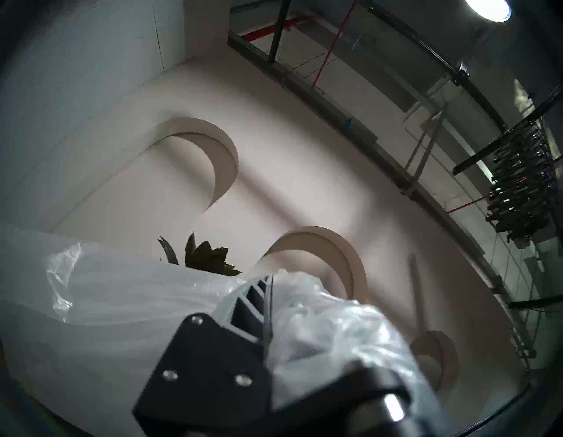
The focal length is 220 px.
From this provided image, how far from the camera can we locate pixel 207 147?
178.2 cm

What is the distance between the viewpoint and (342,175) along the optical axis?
180.6 centimetres

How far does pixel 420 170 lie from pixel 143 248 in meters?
2.524

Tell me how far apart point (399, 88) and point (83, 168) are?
387.4cm

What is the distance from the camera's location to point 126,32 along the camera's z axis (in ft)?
3.660

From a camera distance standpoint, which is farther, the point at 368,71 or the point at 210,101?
the point at 368,71

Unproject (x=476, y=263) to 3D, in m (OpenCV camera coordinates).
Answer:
(2.125, 0.490, 1.934)

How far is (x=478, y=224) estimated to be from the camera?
133.72 inches

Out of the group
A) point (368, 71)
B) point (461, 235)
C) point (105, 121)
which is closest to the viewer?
point (105, 121)

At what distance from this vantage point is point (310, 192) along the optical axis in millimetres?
1668

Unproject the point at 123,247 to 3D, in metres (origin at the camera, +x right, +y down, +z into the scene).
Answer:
(-1.058, 0.208, 1.370)

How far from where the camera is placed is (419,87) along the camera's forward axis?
2.608 metres

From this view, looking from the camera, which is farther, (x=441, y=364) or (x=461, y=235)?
(x=461, y=235)

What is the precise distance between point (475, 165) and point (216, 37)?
4.011m

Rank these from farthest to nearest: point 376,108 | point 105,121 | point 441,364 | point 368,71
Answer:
1. point 376,108
2. point 368,71
3. point 441,364
4. point 105,121

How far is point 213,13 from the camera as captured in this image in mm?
1518

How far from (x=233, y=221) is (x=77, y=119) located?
1428 millimetres

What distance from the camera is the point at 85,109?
1.303 meters

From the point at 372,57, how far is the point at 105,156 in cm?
352.1

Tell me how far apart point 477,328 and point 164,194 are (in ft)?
10.086

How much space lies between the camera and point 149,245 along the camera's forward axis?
141.4 cm

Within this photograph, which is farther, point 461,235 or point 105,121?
point 461,235

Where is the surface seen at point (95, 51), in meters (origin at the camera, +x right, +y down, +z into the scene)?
(-1.191, -1.083, 1.037)
